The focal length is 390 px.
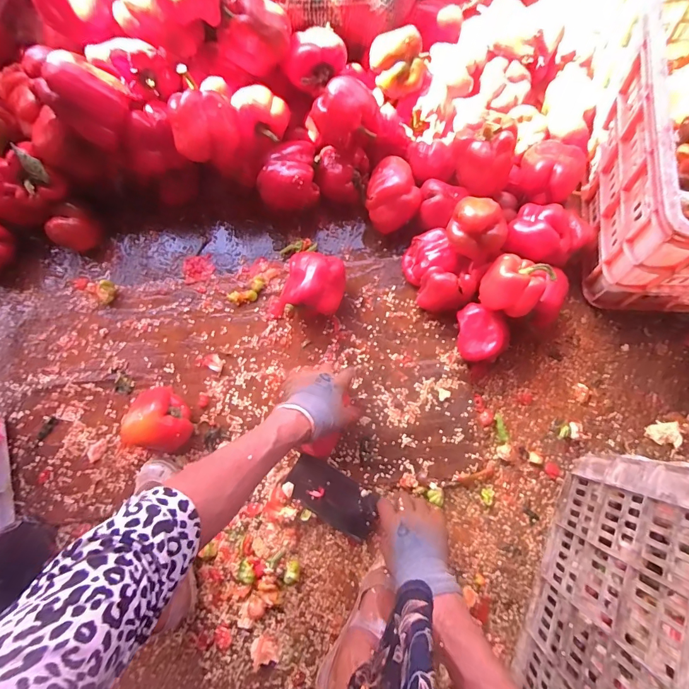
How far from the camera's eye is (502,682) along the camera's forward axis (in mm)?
403

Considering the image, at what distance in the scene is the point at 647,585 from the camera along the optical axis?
42.2 cm

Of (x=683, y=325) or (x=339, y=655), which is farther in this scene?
(x=683, y=325)

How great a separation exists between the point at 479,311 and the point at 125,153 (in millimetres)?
618

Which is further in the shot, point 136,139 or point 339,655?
point 136,139

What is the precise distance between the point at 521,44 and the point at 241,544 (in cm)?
98.8

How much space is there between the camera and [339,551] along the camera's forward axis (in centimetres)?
62.0

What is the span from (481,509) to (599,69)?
2.692 ft

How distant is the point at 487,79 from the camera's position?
72.9cm

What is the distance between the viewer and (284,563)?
1.989 feet

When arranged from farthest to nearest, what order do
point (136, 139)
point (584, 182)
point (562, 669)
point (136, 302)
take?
point (584, 182) → point (136, 302) → point (136, 139) → point (562, 669)

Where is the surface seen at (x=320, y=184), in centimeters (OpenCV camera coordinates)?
(-4.1, -27.1, 65.3)

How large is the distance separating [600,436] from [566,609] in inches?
11.20

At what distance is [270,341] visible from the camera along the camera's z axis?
0.668 metres

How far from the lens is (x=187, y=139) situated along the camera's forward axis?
568 mm

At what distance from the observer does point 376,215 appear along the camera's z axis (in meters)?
0.651

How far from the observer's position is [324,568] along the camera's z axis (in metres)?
0.615

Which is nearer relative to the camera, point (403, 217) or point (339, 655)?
point (339, 655)

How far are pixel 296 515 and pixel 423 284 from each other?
0.427 metres

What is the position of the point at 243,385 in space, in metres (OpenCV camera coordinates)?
(-0.170, 0.070, 0.650)

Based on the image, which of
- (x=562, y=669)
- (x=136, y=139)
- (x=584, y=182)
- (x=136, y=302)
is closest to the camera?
(x=562, y=669)

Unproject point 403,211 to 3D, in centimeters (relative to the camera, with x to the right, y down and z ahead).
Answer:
(9.9, -22.2, 64.5)

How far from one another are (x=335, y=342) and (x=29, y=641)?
51.0 cm
